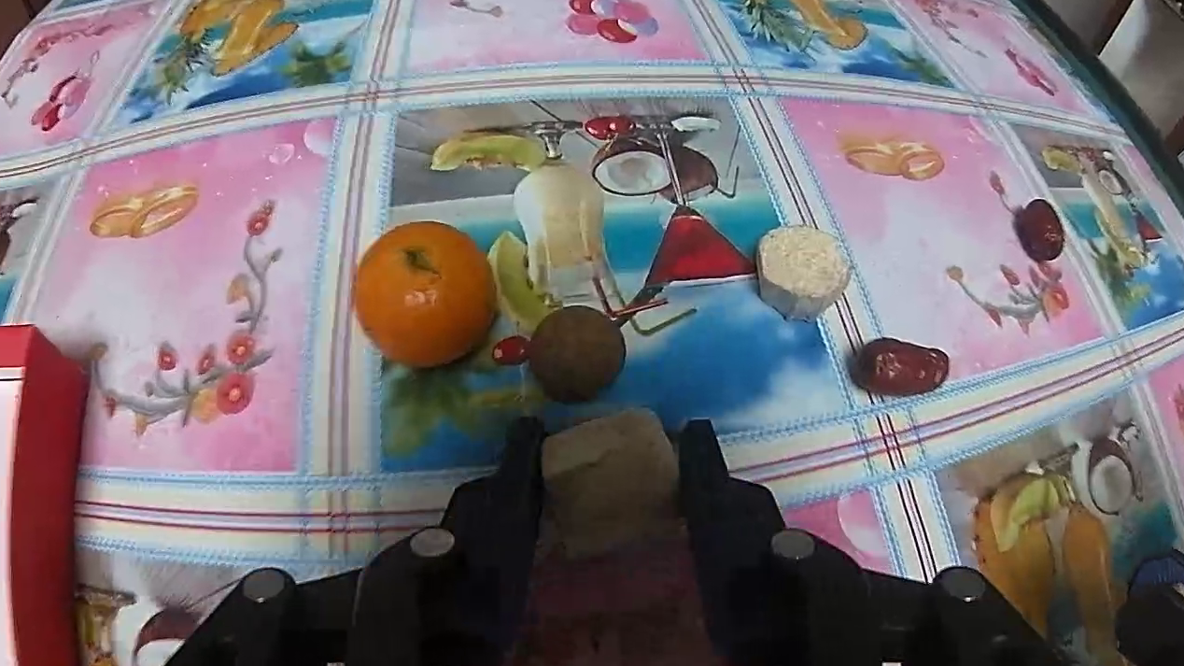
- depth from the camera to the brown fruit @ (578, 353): 13cm
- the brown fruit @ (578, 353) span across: 2cm
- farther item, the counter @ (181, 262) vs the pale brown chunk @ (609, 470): the counter
